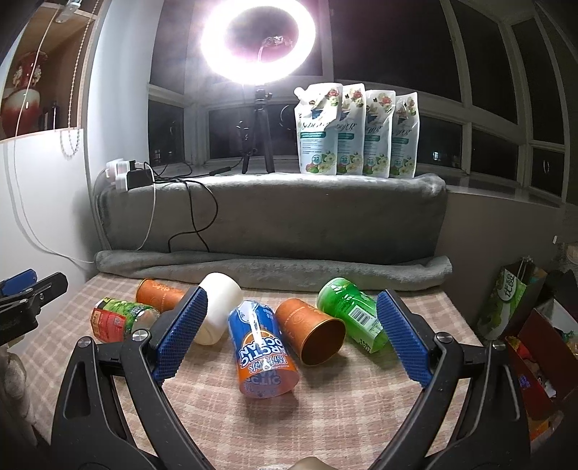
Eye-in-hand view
Pixel (231, 111) nearer to the lens than pixel (274, 308)?
A: No B: Yes
A: No
Pixel (465, 139) is how far from pixel (214, 143)?
A: 199 mm B: 391 mm C: 1511 mm D: 769 mm
C: 1511 mm
please estimate depth for pixel (274, 261)
A: 578 mm B: 409 mm
B: 409 mm
I'm wondering how far pixel (296, 99) is from pixel (274, 261).
A: 2373 mm B: 3811 mm C: 920 mm D: 1478 mm
C: 920 mm
Identify whichever of pixel (465, 139) and pixel (315, 140) lies farther from the camera.
A: pixel (315, 140) B: pixel (465, 139)
B: pixel (465, 139)
Pixel (214, 143) and pixel (296, 99): which one is nearer to the camera?
A: pixel (296, 99) B: pixel (214, 143)
A: pixel (296, 99)
